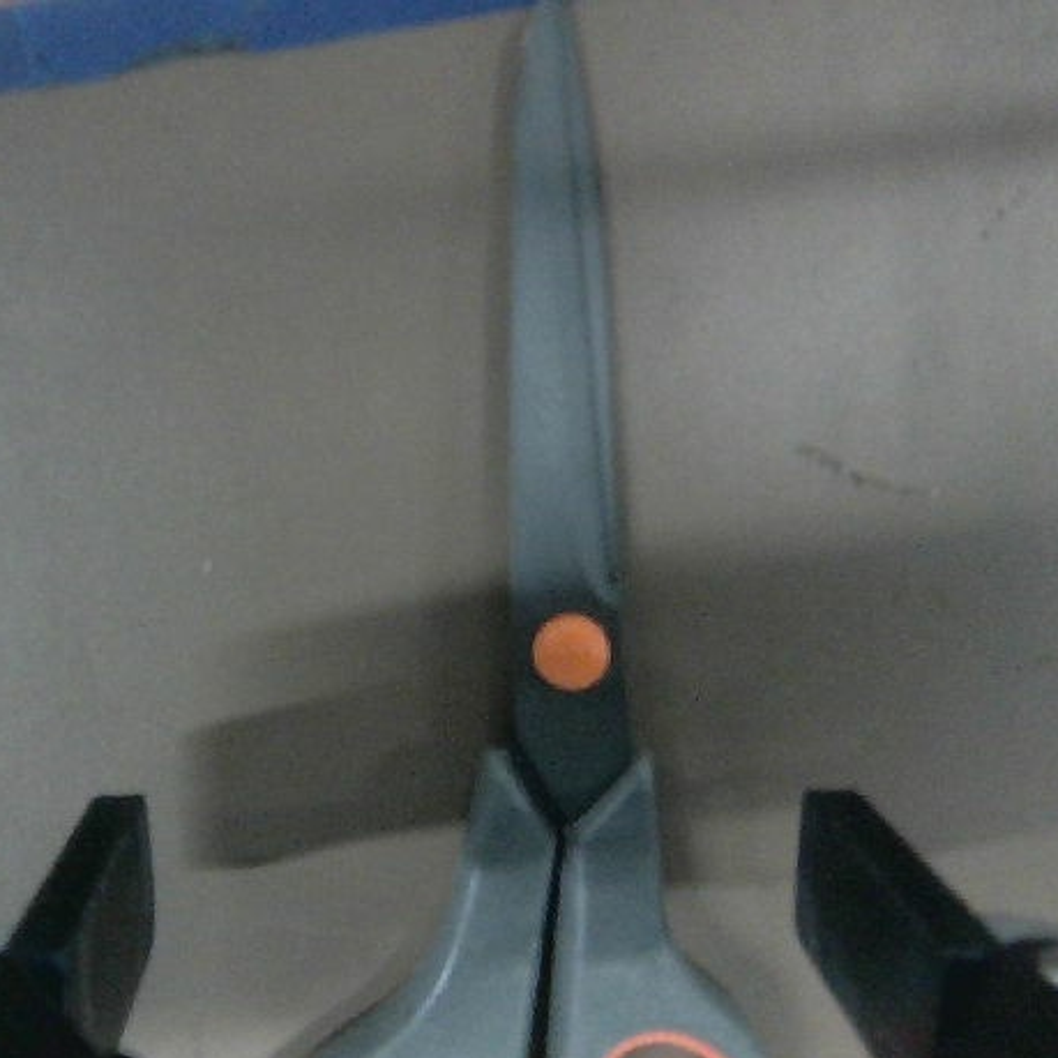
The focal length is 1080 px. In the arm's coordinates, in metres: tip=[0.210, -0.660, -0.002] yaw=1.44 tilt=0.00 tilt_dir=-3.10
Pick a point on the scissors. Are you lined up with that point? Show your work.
Scissors: pixel (554, 978)
Going straight down, the gripper lands at: (474, 811)
Offset right in the picture ≈ 0.010 m
Offset up in the picture ≈ -0.020 m
Picture right, in the arm's axes = (cos(yaw), sin(yaw)) = (cos(1.44), sin(1.44)) = (0.130, 0.991)
Picture up, in the arm's axes = (-sin(yaw), cos(yaw)) = (-0.991, 0.130)
Move = offset right × picture right + offset up × picture up = 0.010 × (0.130, 0.991) + (-0.020) × (-0.991, 0.130) = (0.021, 0.007) m
Goal = tip + move = (0.210, -0.660) + (0.021, 0.007) = (0.231, -0.653) m
Length of the move = √(0.021² + 0.007²) = 0.022 m
Lined up (within 0.02 m)? 0.022 ≥ 0.02, so no
